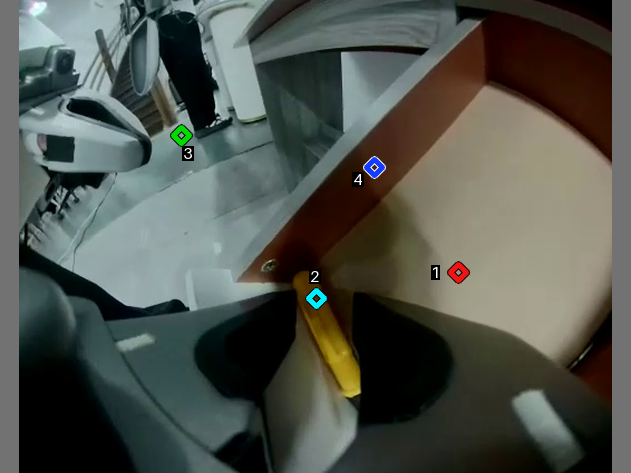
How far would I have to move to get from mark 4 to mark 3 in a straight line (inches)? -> 65.3
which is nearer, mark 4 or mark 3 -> mark 4
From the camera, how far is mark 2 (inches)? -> 4.3
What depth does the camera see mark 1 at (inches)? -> 3.2
